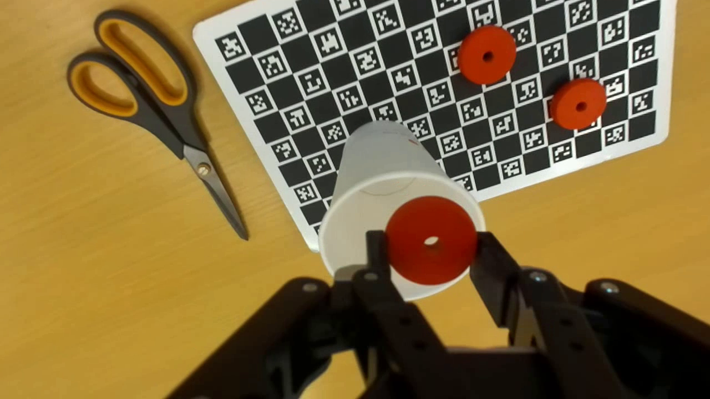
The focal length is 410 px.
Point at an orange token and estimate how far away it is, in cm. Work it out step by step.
Position in the image: (486, 51)
Edge pixels: (462, 42), (511, 67)
Size in pixels = sqrt((511 - 462)^2 + (67 - 42)^2) = 55 px
True size: about 3.7 cm
Distance = focal length * true size / size in pixels = 410 * 3.7 / 55 = 27.6 cm
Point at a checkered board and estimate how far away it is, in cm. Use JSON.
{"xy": [326, 65], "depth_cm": 27.2}
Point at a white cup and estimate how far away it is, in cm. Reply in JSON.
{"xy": [390, 173], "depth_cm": 16.8}
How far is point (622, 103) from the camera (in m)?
0.298
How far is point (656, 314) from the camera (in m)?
0.106
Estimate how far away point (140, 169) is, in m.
0.319
